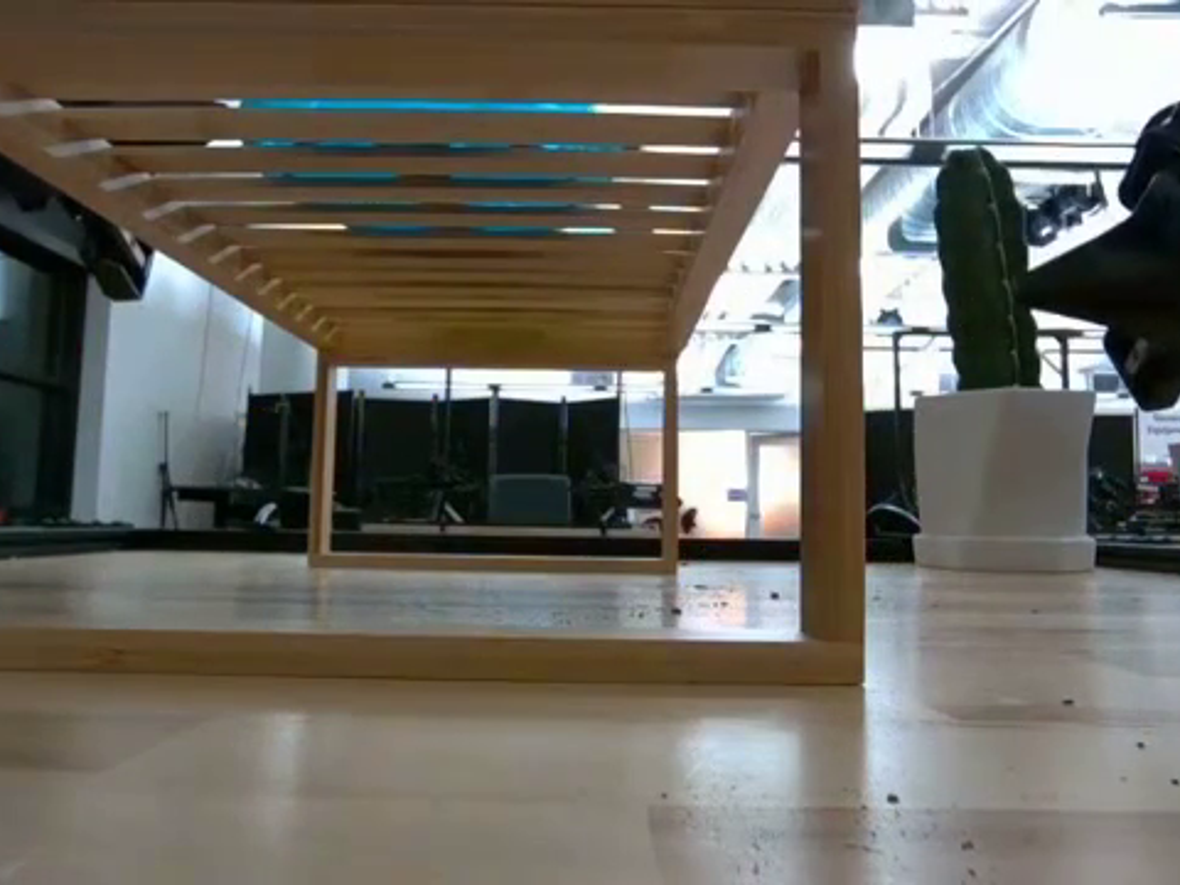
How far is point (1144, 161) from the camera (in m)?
0.426
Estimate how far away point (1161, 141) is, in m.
0.411
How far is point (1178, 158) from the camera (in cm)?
40.6
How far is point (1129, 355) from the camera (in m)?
0.459
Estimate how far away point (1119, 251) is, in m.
0.386
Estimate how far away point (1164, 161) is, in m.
0.415
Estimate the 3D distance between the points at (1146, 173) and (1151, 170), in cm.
0.4
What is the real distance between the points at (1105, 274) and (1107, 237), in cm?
2.2
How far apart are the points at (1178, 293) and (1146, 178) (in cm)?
9.7
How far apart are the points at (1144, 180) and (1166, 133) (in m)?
0.031
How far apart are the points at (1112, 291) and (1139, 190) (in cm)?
10.1
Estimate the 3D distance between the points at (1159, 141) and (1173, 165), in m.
0.015
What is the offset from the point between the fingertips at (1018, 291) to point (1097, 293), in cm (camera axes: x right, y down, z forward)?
2.8, 0.5, -1.9
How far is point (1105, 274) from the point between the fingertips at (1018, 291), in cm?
3.7
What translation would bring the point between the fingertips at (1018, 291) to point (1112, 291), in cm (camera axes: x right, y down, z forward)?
3.3, 0.4, -2.2
